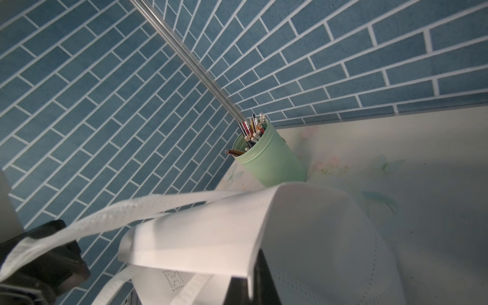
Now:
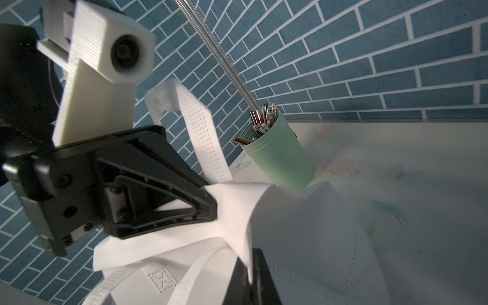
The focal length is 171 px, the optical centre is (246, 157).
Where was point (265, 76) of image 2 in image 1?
[247, 89]
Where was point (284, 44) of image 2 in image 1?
[263, 58]
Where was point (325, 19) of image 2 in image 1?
[299, 33]
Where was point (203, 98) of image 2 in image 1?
[188, 115]
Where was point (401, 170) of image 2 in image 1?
[385, 161]
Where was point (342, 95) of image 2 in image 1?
[321, 99]
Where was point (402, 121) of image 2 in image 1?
[378, 116]
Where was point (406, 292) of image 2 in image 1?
[407, 272]
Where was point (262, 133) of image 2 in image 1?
[254, 143]
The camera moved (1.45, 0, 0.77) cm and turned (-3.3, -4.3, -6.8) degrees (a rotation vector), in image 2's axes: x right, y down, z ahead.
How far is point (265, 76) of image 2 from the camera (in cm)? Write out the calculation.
Match in image 1: (247, 89)
Lens distortion: small, but non-square pixels can throw off triangulation
Estimated depth ≈ 60.2 cm
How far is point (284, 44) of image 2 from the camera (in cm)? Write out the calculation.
Match in image 1: (263, 58)
Lens distortion: small, but non-square pixels can throw off triangulation
Estimated depth ≈ 44.5 cm
